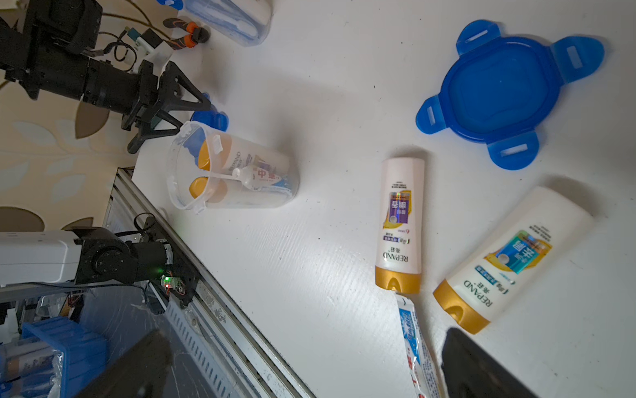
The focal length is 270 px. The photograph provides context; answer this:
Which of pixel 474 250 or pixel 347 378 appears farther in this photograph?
pixel 347 378

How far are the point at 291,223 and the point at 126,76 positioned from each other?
314 mm

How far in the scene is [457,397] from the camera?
94 mm

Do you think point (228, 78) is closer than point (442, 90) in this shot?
No

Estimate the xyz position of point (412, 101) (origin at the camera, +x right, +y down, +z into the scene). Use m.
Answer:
(0.095, -0.093, 0.283)

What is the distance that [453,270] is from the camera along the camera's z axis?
0.849 feet

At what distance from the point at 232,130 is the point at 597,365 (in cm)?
44.6

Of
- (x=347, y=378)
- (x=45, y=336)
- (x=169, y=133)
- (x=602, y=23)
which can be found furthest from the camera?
(x=45, y=336)

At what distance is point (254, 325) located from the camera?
1.256 feet

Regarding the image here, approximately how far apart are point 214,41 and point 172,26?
155 mm

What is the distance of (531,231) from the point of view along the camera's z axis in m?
0.210

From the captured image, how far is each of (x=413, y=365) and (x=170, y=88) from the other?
43.3cm

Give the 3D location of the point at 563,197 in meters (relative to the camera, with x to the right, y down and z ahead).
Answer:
(0.174, -0.001, 0.207)

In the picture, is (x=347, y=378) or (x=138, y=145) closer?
(x=347, y=378)

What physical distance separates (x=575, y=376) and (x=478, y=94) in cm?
21.3

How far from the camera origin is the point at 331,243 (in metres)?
0.323

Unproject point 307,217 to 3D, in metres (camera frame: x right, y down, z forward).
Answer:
(-0.013, 0.021, 0.342)

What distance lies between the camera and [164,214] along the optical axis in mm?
514

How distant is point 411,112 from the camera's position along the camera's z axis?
0.283 metres

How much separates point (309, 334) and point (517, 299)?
0.211 meters

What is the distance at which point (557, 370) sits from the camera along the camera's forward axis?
0.221 metres

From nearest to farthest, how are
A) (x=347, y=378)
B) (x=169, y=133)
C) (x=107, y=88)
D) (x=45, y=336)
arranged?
(x=347, y=378)
(x=107, y=88)
(x=169, y=133)
(x=45, y=336)

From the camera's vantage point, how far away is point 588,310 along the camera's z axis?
214 millimetres
